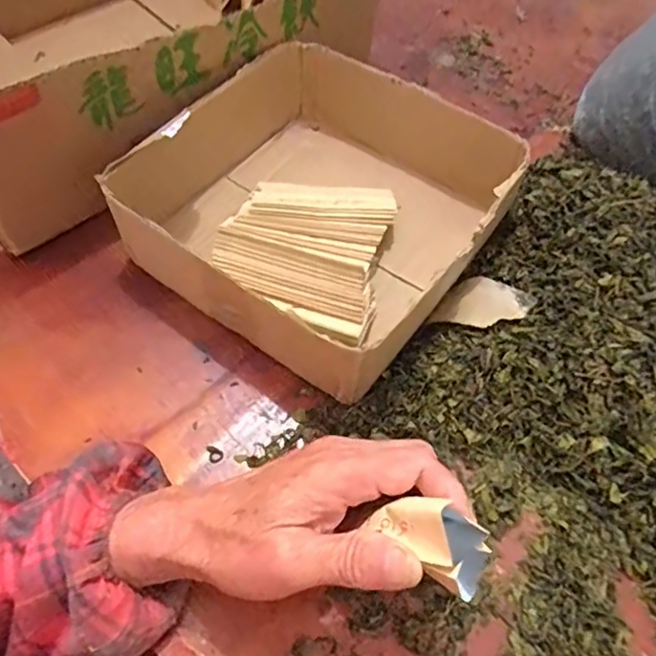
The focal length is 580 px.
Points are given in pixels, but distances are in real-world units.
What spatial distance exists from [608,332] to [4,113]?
0.397 m

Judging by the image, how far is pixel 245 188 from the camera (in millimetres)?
486

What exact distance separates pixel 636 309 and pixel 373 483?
0.212m

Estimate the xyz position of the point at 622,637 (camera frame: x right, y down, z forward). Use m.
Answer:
(0.165, 0.173, 0.323)

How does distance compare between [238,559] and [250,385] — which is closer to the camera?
[238,559]

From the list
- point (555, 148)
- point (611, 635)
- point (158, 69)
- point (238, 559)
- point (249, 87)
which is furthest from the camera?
point (555, 148)

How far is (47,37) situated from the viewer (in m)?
0.559

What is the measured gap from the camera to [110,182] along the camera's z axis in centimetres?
38.6

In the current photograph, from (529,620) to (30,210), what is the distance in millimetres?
427

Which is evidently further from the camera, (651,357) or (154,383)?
(154,383)

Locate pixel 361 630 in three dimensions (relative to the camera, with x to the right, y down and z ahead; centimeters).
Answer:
(1.9, 17.1, 32.7)

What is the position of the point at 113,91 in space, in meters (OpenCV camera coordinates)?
(-0.144, -0.159, 0.387)

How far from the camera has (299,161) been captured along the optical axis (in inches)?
19.65

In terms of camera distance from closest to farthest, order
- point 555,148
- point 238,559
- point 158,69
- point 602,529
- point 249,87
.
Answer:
1. point 238,559
2. point 602,529
3. point 158,69
4. point 249,87
5. point 555,148

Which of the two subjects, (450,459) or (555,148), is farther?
(555,148)

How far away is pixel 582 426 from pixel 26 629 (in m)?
0.331

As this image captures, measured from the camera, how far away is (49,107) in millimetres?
365

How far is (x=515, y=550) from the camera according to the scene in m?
0.352

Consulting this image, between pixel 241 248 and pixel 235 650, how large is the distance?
0.253m

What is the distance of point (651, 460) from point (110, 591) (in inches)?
12.18

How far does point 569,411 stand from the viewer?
367 millimetres

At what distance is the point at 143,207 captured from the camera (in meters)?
0.425

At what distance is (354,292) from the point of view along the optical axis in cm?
39.2
